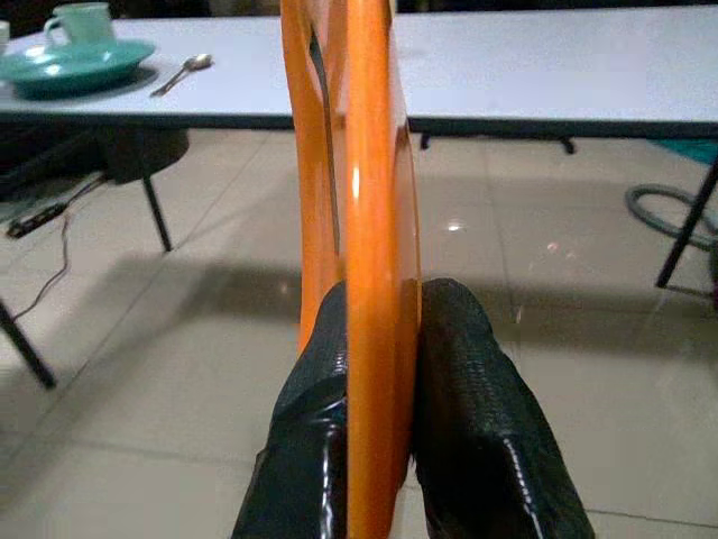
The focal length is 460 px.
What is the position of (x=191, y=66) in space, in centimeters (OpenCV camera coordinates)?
(-24.9, -28.9, 66.4)

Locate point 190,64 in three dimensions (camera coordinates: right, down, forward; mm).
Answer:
(-250, -292, 664)

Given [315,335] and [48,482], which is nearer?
[315,335]

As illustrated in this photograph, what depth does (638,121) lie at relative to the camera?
1.475ft

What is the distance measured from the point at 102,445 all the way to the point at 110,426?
0.04 metres

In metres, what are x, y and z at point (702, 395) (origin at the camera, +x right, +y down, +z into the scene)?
(0.704, 0.270, 0.940)

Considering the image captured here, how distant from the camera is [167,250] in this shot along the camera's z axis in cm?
139.2

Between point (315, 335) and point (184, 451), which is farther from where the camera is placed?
point (184, 451)

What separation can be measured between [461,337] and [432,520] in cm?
2.6

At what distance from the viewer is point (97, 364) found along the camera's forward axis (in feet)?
3.49

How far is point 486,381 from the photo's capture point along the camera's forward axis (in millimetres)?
62

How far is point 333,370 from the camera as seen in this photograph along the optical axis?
6.4 cm

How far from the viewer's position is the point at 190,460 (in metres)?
0.88

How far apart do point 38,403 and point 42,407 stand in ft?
0.04

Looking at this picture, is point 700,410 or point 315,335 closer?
point 315,335

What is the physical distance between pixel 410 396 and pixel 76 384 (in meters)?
1.19

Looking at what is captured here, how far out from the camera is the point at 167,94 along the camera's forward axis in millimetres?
580

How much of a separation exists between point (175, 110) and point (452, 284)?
1.741ft

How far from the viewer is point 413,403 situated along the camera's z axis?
66 millimetres

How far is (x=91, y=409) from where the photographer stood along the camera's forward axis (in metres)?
0.97

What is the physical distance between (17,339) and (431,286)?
1120 millimetres
